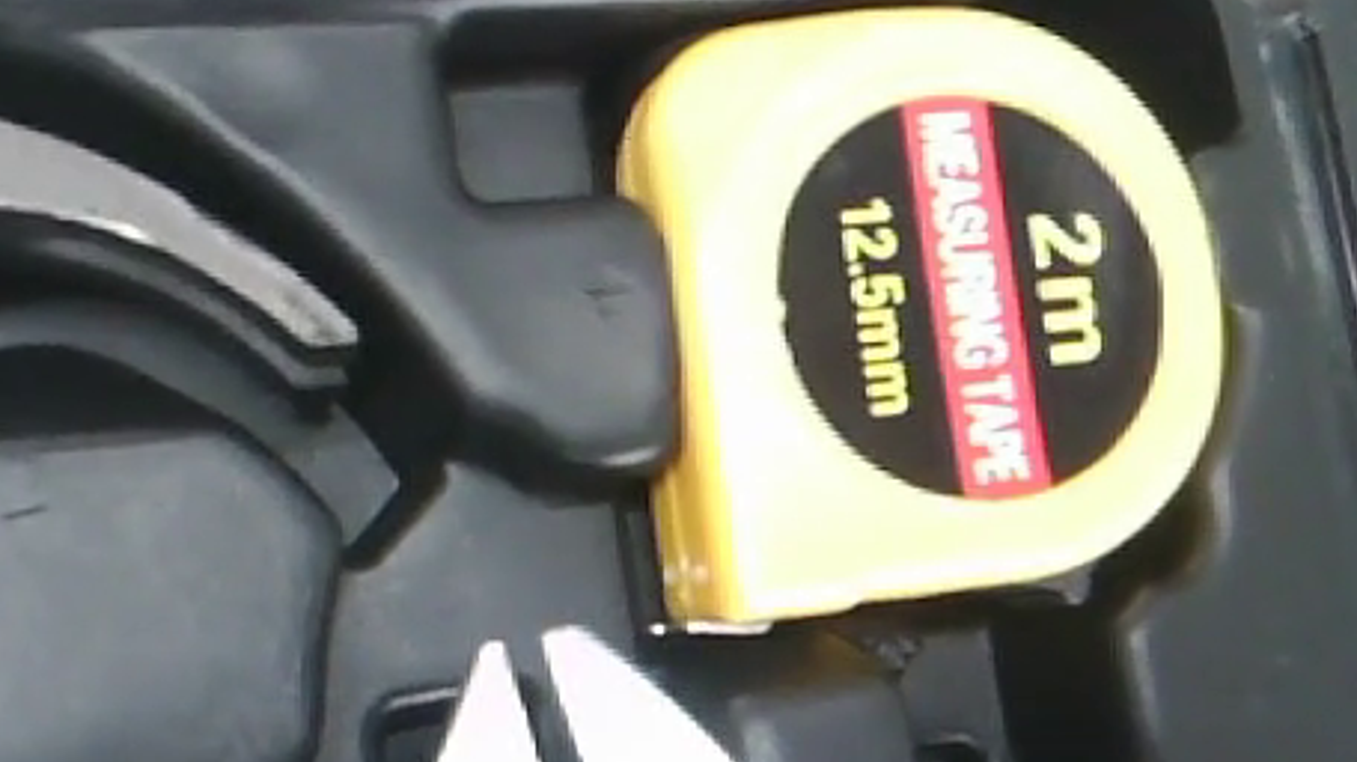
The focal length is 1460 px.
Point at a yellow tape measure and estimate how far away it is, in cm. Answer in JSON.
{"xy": [938, 314], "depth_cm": 14.1}
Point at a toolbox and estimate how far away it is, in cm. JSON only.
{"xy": [72, 614], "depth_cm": 12.6}
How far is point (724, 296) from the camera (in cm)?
13.7
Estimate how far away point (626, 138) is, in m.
0.148
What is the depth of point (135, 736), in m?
0.126
